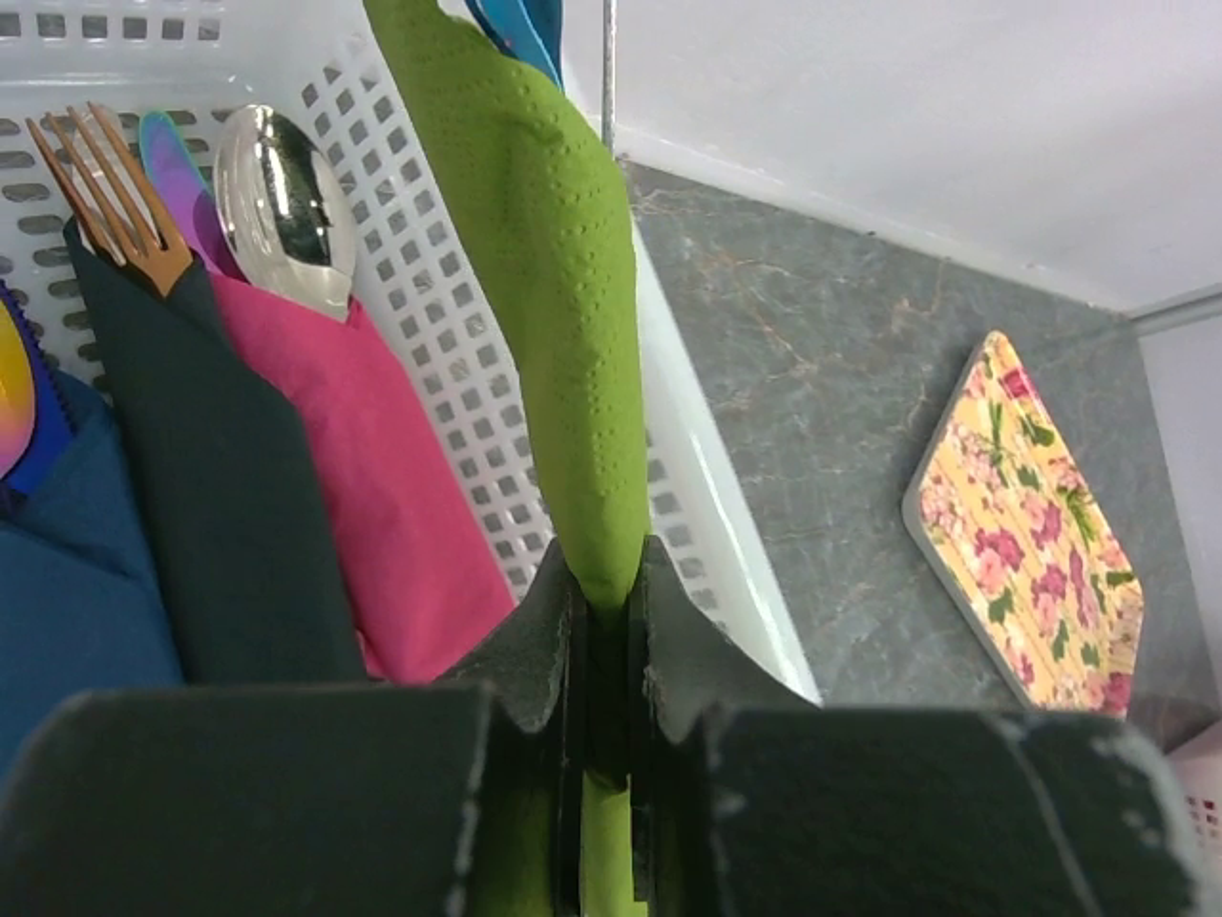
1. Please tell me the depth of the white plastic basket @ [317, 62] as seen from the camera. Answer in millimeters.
234 millimetres
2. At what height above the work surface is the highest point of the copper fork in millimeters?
26 millimetres
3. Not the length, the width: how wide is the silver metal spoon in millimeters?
37 millimetres
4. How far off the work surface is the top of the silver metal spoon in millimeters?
39 millimetres
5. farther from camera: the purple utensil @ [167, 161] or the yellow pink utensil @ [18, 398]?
the purple utensil
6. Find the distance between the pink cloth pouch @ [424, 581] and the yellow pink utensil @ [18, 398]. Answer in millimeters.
115 millimetres
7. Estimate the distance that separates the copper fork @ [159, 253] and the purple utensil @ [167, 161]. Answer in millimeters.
41 millimetres
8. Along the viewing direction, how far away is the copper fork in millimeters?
208 millimetres
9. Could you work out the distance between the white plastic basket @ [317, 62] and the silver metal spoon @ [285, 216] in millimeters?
55 millimetres
